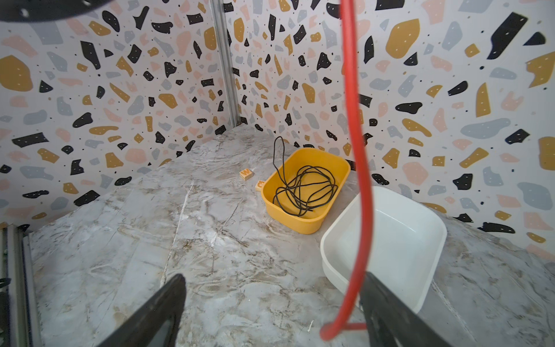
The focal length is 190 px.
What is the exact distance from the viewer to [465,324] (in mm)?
314

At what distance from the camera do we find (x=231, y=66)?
2.517 feet

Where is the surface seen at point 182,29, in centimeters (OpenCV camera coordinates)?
(-28.9, -42.5, 62.5)

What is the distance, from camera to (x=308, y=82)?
1.917ft

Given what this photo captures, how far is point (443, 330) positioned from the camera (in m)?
0.31

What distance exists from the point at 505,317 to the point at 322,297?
0.962 ft

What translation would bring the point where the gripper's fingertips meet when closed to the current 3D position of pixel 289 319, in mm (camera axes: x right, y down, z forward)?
(28, 182, 233)

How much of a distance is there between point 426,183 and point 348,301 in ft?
1.72

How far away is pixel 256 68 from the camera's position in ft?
2.26

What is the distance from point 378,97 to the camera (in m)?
0.48

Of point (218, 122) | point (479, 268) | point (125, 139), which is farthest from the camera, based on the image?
point (218, 122)

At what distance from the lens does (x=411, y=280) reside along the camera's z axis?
356mm

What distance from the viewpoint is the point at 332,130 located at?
0.61m

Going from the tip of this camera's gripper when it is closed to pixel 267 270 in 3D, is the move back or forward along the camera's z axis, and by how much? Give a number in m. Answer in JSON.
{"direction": "forward", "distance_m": 0.294}

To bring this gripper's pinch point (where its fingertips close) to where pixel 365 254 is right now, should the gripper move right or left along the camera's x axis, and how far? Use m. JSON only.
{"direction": "right", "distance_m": 0.047}

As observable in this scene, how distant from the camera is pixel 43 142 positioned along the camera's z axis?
493mm

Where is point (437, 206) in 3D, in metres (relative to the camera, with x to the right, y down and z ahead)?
(0.422, 0.083, 0.500)

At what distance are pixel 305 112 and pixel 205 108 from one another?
0.41m

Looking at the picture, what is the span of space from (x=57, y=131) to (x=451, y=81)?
3.003ft

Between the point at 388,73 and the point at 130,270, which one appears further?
the point at 388,73

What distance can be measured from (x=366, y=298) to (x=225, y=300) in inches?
13.25

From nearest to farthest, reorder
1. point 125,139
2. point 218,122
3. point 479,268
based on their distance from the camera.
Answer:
point 479,268 < point 125,139 < point 218,122

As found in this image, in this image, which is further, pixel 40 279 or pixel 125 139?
pixel 125 139

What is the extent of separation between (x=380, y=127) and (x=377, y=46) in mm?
175

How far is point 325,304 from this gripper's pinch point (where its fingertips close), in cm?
31.3

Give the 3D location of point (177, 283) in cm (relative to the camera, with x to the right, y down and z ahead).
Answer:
(-4.2, 4.7, 8.7)

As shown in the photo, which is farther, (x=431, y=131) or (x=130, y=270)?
(x=431, y=131)
